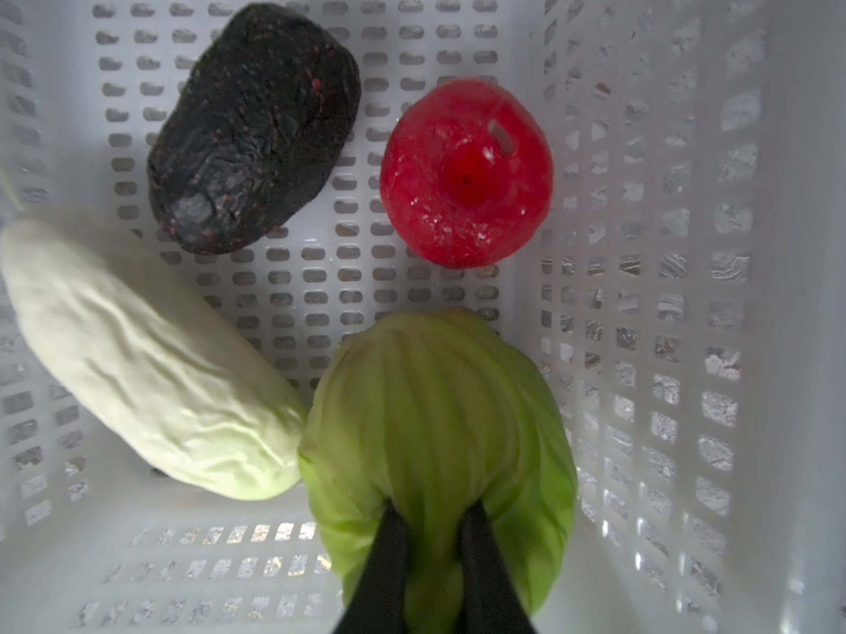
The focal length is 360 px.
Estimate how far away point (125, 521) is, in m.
0.16
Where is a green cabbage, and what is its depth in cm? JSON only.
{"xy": [461, 437], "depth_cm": 8.5}
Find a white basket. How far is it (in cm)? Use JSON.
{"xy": [687, 298], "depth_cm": 8.9}
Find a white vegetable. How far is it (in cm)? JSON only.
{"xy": [151, 360], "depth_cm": 11.7}
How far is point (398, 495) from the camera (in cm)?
7.9
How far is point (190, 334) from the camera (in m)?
0.12
